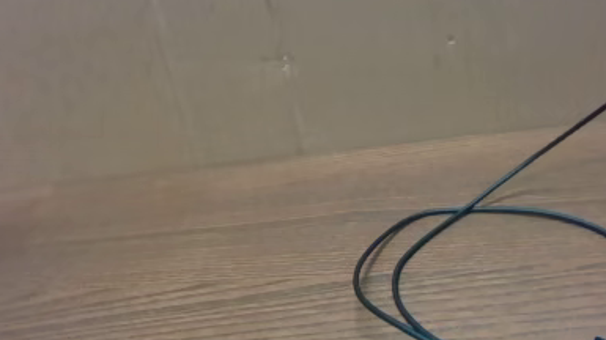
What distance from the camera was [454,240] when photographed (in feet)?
1.379

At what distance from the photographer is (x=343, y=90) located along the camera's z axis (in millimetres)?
614

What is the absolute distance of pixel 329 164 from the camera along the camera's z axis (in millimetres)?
617

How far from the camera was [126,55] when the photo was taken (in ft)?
2.165

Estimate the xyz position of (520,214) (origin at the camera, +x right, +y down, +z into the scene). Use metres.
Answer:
(0.188, 0.039, 0.431)

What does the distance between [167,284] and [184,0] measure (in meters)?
0.335

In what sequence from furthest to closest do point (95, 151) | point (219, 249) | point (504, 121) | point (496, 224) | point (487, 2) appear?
point (95, 151), point (504, 121), point (487, 2), point (219, 249), point (496, 224)

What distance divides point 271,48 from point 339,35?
0.082 m

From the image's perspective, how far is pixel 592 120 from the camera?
1.831 ft

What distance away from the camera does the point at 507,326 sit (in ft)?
1.060

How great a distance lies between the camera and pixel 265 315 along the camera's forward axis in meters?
0.390

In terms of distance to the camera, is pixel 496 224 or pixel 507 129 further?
pixel 507 129

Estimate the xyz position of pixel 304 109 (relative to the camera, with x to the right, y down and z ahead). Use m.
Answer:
(0.003, -0.074, 0.635)

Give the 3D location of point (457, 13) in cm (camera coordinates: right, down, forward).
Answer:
(16.6, -16.7, 54.9)

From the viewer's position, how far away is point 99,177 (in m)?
0.749

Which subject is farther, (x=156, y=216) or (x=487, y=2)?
(x=156, y=216)

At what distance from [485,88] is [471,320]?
12.66 inches

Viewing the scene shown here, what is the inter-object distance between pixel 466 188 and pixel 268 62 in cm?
27.9

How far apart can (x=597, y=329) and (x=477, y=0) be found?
364mm

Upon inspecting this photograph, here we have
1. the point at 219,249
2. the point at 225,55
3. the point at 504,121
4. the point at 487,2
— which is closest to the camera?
the point at 219,249

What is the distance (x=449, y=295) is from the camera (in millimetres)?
362

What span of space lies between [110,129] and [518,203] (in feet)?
1.741
